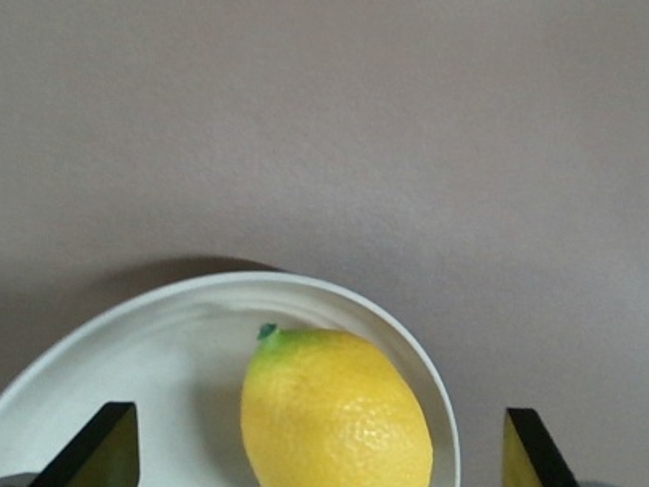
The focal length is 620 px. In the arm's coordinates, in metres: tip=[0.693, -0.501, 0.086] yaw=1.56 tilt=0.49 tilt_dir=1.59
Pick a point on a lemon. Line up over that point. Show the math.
Lemon: at (335, 436)
Spot straight below the gripper: (271, 389)
Gap right in the image ≈ 0.015 m
Gap up in the image ≈ -0.012 m
Image right, in the arm's axes = (cos(yaw), sin(yaw)) = (cos(1.56), sin(1.56)) = (0.011, 1.000)
Image up, in the arm's axes = (-sin(yaw), cos(yaw)) = (-1.000, 0.011)
Move = gap right · image right + gap up · image up = 0.015 · (0.011, 1.000) + (-0.012) · (-1.000, 0.011) = (0.012, 0.015) m
New position = tip + move = (0.693, -0.501) + (0.012, 0.015) = (0.705, -0.486) m
Length of the move = √(0.012² + 0.015²) = 0.019 m
Already lined up (within 0.02 m)? 0.019 < 0.02, so yes
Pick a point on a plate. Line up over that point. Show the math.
Plate: at (172, 351)
Spot straight below the gripper: (271, 389)
Gap right in the image ≈ -0.023 m
Gap up in the image ≈ 0.006 m
Image right, in the arm's axes = (cos(yaw), sin(yaw)) = (cos(1.56), sin(1.56)) = (0.011, 1.000)
Image up, in the arm's axes = (-sin(yaw), cos(yaw)) = (-1.000, 0.011)
Move = gap right · image right + gap up · image up = -0.023 · (0.011, 1.000) + 0.006 · (-1.000, 0.011) = (-0.006, -0.023) m
New position = tip + move = (0.693, -0.501) + (-0.006, -0.023) = (0.687, -0.524) m
Length of the move = √((-0.006)² + (-0.023)²) = 0.024 m
Already lined up (within 0.02 m)? 0.024 ≥ 0.02, so no
